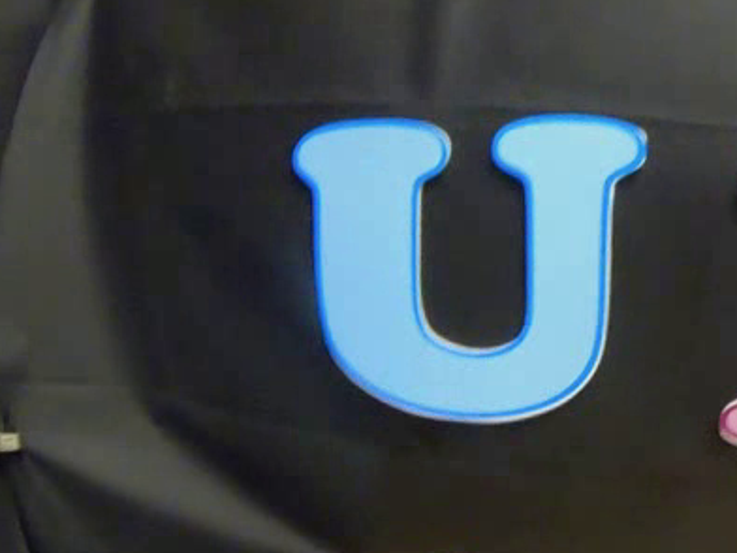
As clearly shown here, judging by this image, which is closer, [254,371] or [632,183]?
[632,183]

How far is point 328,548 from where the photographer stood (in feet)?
2.46

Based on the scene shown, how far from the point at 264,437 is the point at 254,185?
0.33 metres

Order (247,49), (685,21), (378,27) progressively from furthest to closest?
(247,49), (378,27), (685,21)

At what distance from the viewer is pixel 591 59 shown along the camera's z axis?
470mm

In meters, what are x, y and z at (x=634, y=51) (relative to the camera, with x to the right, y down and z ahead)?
(0.212, -0.226, 0.451)

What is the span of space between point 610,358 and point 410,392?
19.9 centimetres

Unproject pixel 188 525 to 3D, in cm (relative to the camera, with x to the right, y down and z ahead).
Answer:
(-29.4, 38.0, 78.1)

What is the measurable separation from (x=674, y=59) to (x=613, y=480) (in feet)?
1.50

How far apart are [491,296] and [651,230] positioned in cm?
15.8

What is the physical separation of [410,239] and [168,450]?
508mm

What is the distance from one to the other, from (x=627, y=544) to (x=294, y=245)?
1.645 feet

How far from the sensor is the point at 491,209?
1.722 feet

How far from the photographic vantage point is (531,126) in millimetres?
495

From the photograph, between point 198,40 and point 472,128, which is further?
point 198,40

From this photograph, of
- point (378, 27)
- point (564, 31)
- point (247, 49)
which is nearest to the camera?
point (564, 31)

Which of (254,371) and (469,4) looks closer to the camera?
(469,4)

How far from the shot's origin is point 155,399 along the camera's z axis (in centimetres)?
79.3

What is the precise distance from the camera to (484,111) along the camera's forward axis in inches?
20.46

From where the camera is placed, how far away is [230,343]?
0.71m

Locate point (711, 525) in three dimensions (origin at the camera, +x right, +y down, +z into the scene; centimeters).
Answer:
(32.3, 29.4, 48.6)

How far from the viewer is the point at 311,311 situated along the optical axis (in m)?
0.64

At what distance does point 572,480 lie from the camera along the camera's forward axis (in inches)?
21.30
